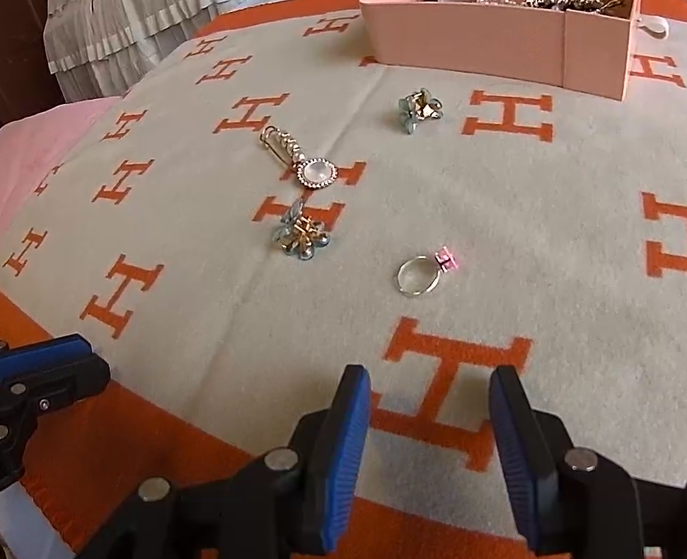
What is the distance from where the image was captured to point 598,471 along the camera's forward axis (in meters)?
0.065

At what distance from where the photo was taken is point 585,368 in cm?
11.6

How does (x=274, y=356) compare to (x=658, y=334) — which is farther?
(x=274, y=356)

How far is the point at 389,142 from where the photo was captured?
0.211m

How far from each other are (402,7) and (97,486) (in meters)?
0.293

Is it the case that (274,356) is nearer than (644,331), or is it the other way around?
(644,331)

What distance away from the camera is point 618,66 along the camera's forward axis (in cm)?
16.9

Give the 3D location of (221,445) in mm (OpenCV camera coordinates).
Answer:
(-45, 58, 140)

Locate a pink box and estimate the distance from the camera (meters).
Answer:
(470, 42), 0.217 meters

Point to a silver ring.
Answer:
[426,271]

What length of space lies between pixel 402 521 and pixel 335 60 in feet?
0.971

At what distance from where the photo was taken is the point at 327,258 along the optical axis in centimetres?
17.6

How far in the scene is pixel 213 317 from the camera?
0.177 meters

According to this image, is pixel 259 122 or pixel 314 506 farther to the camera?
pixel 259 122

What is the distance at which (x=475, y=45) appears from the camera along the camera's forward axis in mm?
217

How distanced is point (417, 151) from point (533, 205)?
0.215ft

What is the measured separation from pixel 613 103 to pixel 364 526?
0.744 feet

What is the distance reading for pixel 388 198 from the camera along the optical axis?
0.610 feet

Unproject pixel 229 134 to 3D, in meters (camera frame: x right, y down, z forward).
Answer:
(-0.078, -0.093, 0.269)
